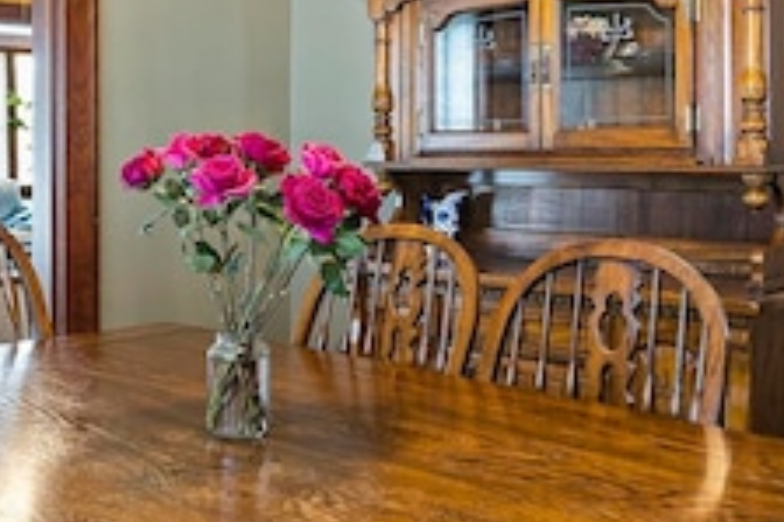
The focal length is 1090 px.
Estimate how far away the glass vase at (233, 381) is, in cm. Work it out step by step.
Edge pixels: (240, 338), (237, 441)
True size ≈ 14.9 cm
Apparent size = √((240 − 237)² + (441 − 338)²) = 103 px
Depth = focal length × true size ÷ apparent size = 1090 × 14.9 ÷ 103 = 157.7 cm
